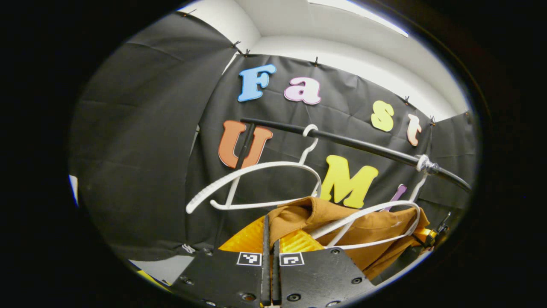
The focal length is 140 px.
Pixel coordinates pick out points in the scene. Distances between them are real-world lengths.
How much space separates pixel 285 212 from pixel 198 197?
9.3 centimetres

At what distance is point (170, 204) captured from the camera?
644mm

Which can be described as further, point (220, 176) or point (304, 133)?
point (220, 176)

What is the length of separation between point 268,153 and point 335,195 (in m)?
0.436

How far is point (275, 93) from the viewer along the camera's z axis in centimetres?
74.1

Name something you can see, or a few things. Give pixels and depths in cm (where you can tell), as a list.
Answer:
- black cloth wall (149, 171)
- brown garment (319, 213)
- black rail (367, 148): 18.7 cm
- white hanger (376, 208)

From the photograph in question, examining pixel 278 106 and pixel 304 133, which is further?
pixel 278 106

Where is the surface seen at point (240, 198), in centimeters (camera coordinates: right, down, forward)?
(-18.4, 26.4, 72.6)

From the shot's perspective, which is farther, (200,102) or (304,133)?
(200,102)

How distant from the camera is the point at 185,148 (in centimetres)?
71.0

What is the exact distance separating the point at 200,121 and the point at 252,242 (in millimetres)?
882

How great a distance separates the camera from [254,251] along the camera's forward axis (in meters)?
0.075

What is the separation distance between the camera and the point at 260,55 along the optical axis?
780mm

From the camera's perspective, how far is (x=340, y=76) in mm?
673

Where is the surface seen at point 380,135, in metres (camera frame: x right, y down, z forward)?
(0.621, -0.139, 0.602)

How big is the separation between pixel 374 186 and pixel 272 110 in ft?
2.501

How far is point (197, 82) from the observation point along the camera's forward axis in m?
0.630

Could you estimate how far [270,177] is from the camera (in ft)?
2.294
